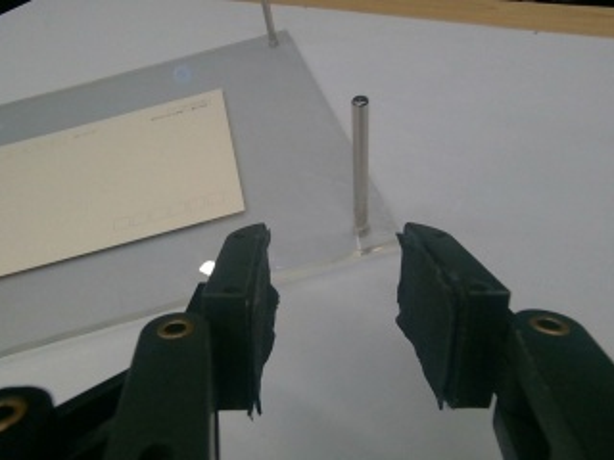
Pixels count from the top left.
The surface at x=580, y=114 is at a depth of 24 centimetres.
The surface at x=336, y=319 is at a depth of 17 centimetres.
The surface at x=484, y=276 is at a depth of 8 centimetres.
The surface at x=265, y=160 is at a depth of 25 centimetres.
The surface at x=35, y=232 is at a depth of 23 centimetres.
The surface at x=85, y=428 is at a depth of 6 centimetres.
